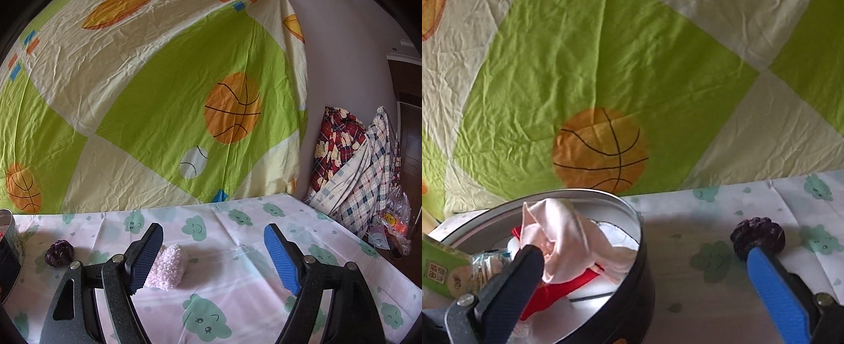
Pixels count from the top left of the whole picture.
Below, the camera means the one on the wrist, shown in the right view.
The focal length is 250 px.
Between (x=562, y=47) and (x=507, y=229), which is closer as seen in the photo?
(x=562, y=47)

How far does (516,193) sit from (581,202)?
17.9cm

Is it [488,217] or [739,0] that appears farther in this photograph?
[488,217]

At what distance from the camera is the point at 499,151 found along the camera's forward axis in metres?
0.372

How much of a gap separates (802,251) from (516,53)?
44.0 centimetres

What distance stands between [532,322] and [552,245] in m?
0.087

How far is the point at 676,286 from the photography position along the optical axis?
0.692ft

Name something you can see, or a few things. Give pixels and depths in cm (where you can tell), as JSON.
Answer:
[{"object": "dark purple ball", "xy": [758, 237], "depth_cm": 20.3}, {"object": "green tissue pack", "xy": [437, 266]}, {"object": "red pouch", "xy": [559, 294], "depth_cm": 17.4}]

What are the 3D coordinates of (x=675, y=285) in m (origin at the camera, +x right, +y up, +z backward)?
(0.039, -0.107, -0.213)

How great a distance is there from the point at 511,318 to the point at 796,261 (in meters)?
0.241

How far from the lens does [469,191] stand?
438mm

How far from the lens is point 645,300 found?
0.166 m

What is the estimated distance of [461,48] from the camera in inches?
11.95

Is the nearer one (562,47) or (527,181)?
(562,47)

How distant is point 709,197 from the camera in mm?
350

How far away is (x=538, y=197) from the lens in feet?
1.054

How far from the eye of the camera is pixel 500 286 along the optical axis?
0.236 ft

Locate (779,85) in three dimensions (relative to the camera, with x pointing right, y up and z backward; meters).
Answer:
(0.208, 0.126, -0.291)
